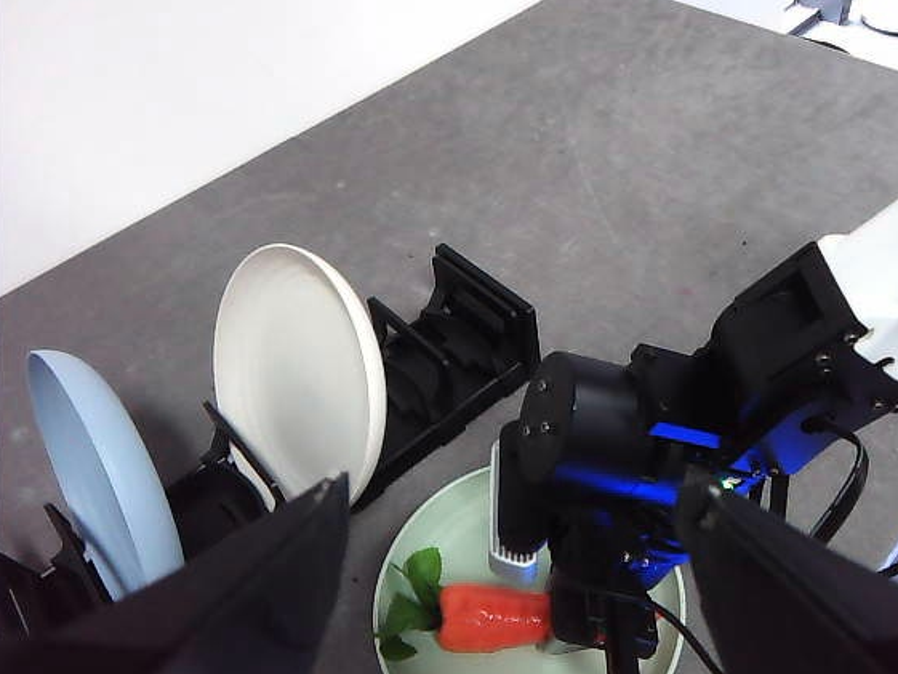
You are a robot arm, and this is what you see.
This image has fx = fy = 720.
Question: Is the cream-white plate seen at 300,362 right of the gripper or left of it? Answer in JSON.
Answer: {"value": "left"}

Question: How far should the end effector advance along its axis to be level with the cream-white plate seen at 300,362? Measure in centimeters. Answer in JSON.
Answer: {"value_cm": 38.5}

